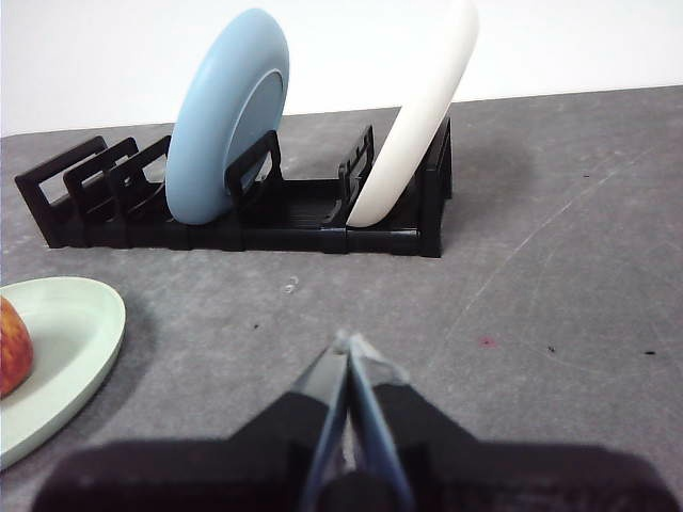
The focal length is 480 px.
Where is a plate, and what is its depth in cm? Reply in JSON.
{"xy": [233, 104], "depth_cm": 35.5}
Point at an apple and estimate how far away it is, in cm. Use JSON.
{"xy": [15, 340], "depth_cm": 30.4}
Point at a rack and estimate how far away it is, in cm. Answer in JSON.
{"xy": [281, 219], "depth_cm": 47.1}
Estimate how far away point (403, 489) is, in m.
0.071
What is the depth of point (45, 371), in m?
0.333
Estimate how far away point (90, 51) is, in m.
0.812
